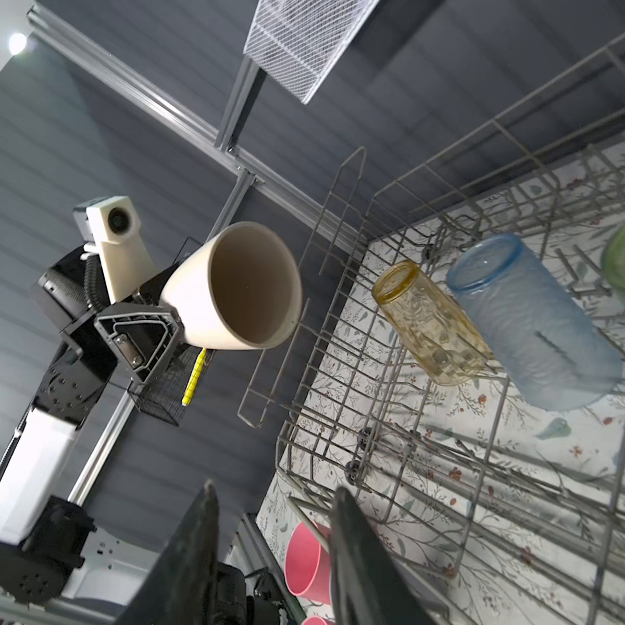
Imagine the robot picked up the beige cup at [234, 289] and placed it at the pink cup at [314, 589]. Would it have moved the object closer to the camera or farther from the camera? -> Farther.
Toward the beige cup at [234, 289], does the pink cup at [314, 589] need to move up or down in the image? -> Up.
Quick check: is the hand left or right of the beige cup at [234, 289] in the frame? -> Right.
The gripper should line up with the pink cup at [314, 589]; which way should it move sideways? -> Right.
